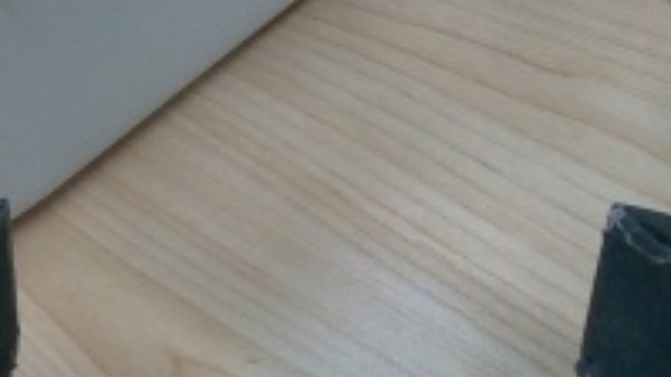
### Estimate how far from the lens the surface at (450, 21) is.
The depth is 22.7 cm.

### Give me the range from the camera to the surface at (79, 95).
Roughly 16.5 cm.

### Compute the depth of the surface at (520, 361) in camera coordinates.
About 14.8 cm from the camera.

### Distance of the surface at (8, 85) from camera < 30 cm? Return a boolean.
true

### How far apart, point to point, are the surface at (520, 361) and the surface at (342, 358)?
Approximately 3.4 cm.

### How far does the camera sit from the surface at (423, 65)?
21.2 cm or so.

